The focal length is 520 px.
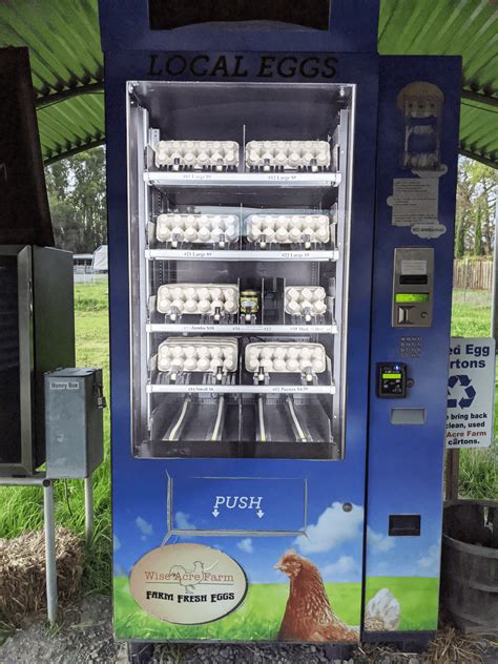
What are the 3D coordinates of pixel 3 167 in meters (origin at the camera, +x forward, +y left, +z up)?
(2.32, 1.10, 0.74)

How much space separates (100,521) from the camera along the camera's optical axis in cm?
329

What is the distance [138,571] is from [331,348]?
1.32m

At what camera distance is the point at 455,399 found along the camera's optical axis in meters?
2.69

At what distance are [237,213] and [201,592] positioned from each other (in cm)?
174

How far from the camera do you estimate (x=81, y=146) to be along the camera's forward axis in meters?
3.37

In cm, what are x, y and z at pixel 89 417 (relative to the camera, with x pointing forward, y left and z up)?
(243, 75, -40)

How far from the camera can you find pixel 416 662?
7.59 ft

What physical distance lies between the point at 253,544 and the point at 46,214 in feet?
5.85

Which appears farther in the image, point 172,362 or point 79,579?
point 79,579

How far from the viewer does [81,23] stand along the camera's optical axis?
2496mm

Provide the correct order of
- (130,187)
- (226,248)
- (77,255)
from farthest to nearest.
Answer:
(77,255) → (226,248) → (130,187)

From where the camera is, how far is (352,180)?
2076 millimetres

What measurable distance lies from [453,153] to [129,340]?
1.53 m

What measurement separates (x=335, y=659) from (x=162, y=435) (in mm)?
1273

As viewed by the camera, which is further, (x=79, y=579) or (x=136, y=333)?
(x=79, y=579)

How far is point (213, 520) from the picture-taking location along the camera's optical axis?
7.17 feet

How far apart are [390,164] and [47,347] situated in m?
1.81

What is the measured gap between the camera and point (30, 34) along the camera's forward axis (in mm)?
2486

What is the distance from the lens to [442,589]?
2531 mm

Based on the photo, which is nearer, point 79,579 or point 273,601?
point 273,601

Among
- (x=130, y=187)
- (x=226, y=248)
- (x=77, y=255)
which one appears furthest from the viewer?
(x=77, y=255)

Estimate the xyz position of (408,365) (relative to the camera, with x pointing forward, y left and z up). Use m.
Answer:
(2.18, -0.67, -0.14)
